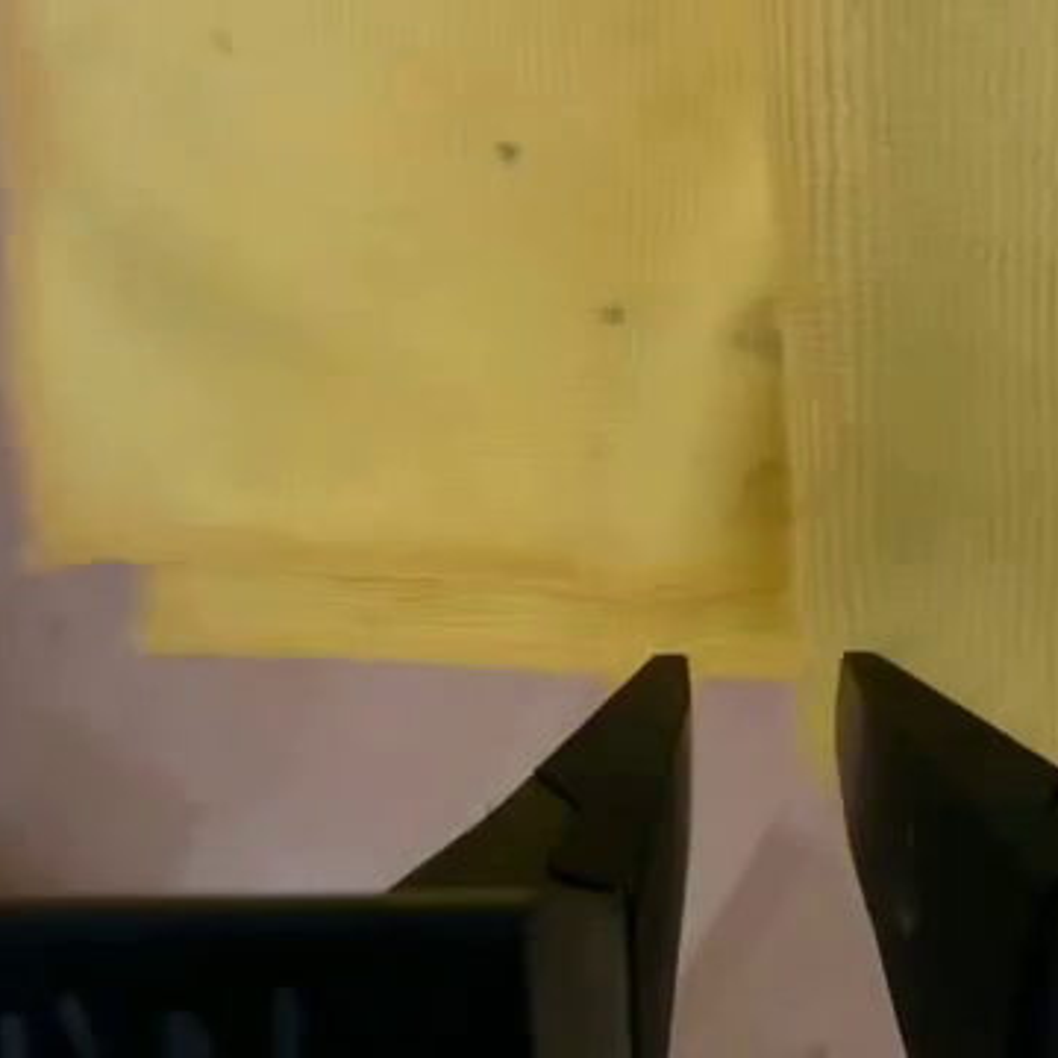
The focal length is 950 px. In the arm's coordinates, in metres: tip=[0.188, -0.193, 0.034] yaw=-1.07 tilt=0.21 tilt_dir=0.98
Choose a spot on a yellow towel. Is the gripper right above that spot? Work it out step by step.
Yellow towel: pixel (601, 333)
Going straight down, the gripper lands at: (753, 635)
Error right in the picture ≈ -0.021 m
Error up in the picture ≈ 0.043 m
Picture right, in the arm's axes = (cos(yaw), sin(yaw)) = (cos(-1.07), sin(-1.07)) = (0.480, -0.877)
Picture up, in the arm's axes = (-sin(yaw), cos(yaw)) = (0.877, 0.480)
Move = error right × picture right + error up × picture up = -0.021 × (0.480, -0.877) + 0.043 × (0.877, 0.480) = (0.028, 0.039) m
Goal = tip + move = (0.188, -0.193) + (0.028, 0.039) = (0.216, -0.154) m
Distance to move = √(0.028² + 0.039²) = 0.048 m
Lined up (within 0.02 m)? 0.048 ≥ 0.02, so no
